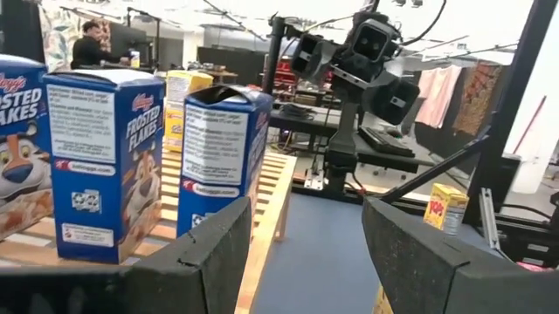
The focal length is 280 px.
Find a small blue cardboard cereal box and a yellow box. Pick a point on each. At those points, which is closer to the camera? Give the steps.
Small blue cardboard cereal box: pixel (106, 101), depth ≈ 15.8 cm
Yellow box: pixel (447, 204), depth ≈ 58.0 cm
Comparison: 15.8 < 58.0
Answer: small blue cardboard cereal box
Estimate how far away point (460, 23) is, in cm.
449.2
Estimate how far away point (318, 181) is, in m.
0.837
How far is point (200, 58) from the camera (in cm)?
546.3
